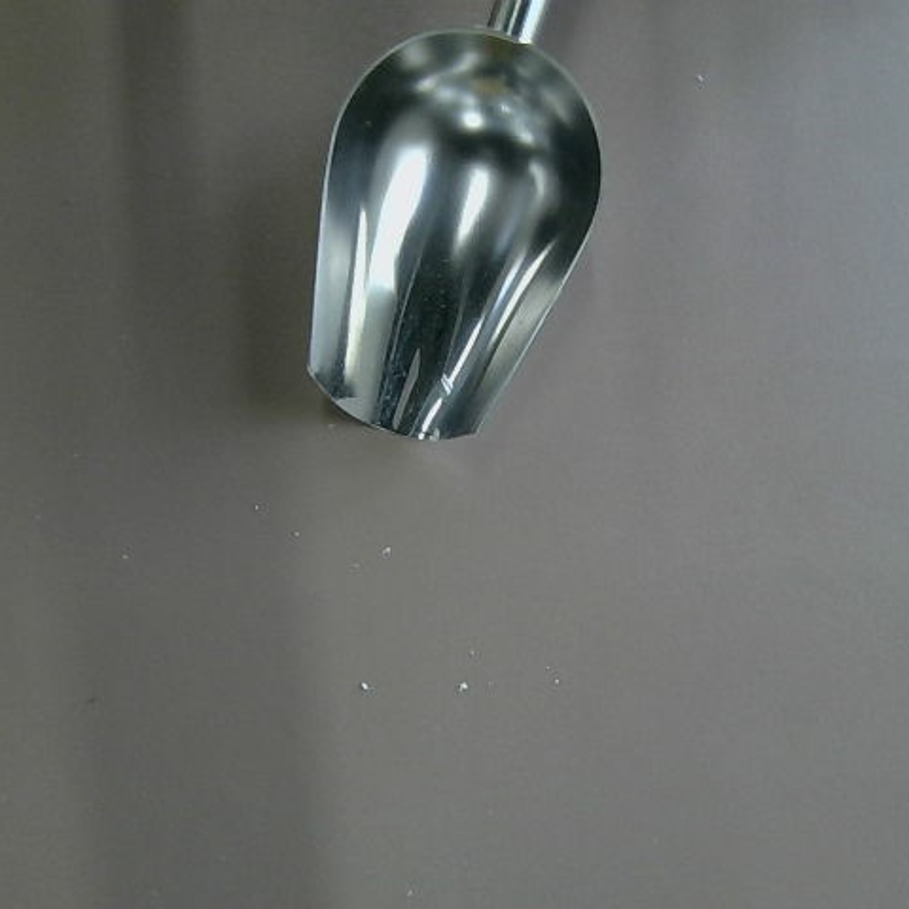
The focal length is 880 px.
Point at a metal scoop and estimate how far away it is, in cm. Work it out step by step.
Pixel: (453, 235)
Edges: (323, 204), (587, 230)
Span in pixels = sqrt((587 - 323)^2 + (230 - 204)^2) = 265 px
Physical span ≈ 9.4 cm
Depth = focal length * physical span / span in pixels = 880 * 9.4 / 265 = 31.2 cm
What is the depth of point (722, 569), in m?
0.36
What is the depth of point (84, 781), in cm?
34.2
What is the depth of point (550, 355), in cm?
34.9
